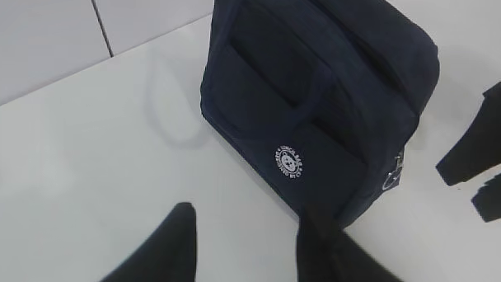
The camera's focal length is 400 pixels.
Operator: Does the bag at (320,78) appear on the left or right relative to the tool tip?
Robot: right
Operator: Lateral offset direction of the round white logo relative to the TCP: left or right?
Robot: right
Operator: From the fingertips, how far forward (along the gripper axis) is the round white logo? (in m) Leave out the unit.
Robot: 0.254
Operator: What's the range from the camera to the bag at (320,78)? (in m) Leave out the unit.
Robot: 0.327
